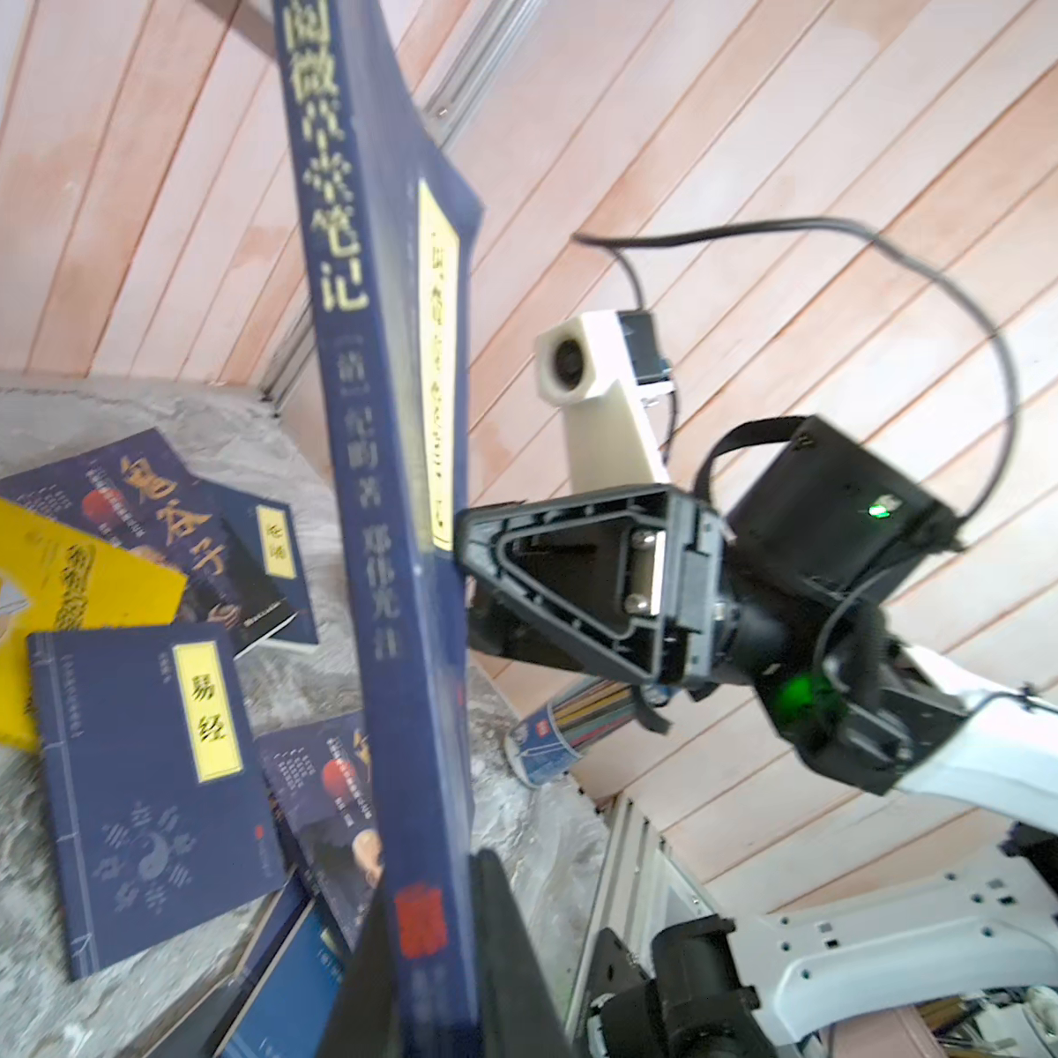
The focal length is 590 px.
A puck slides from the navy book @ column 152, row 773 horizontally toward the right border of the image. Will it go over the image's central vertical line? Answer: yes
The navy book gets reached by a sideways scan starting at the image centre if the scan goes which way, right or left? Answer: left
